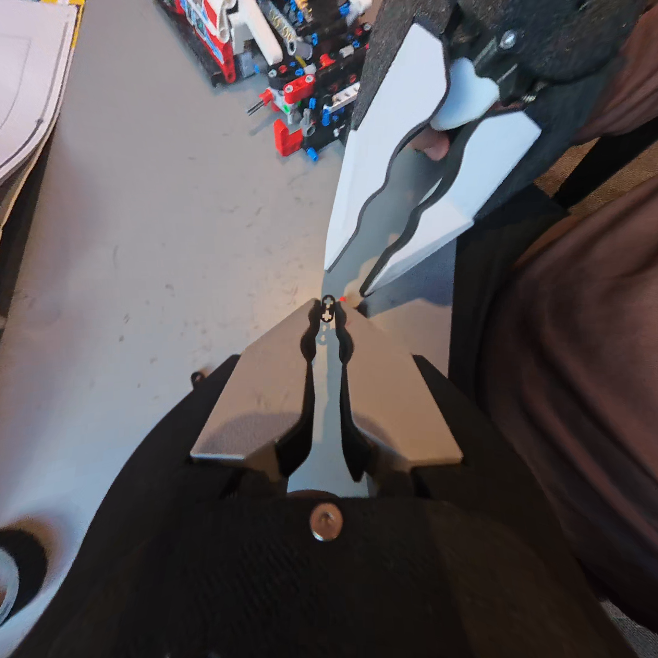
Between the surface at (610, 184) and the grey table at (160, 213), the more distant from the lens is the surface at (610, 184).
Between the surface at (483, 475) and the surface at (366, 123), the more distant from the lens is the surface at (366, 123).
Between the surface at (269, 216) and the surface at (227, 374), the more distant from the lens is the surface at (269, 216).
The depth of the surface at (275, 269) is 19.0 cm.
